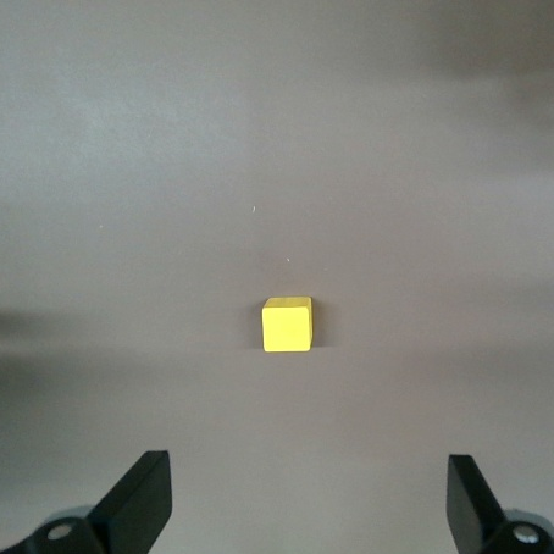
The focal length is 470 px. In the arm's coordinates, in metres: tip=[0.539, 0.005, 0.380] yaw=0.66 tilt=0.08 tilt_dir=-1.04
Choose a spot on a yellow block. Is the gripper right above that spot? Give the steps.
Yellow block: pixel (286, 314)
Where the gripper would land: (335, 280)
Error right in the image ~ -0.051 m
Error up in the image ~ -0.027 m
Image right, in the arm's axes = (cos(yaw), sin(yaw)) = (cos(0.66), sin(0.66)) = (0.790, 0.613)
Image up, in the arm's axes = (-sin(yaw), cos(yaw)) = (-0.613, 0.790)
Move = error right * image right + error up * image up = -0.051 * (0.790, 0.613) + (-0.027) * (-0.613, 0.790) = (-0.024, -0.053) m
New position = tip + move = (0.539, 0.005) + (-0.024, -0.053) = (0.515, -0.048) m
Distance to move = sqrt((-0.024)**2 + (-0.053)**2) = 0.058 m
Lined up (within 0.02 m)? 0.058 >= 0.02, so no
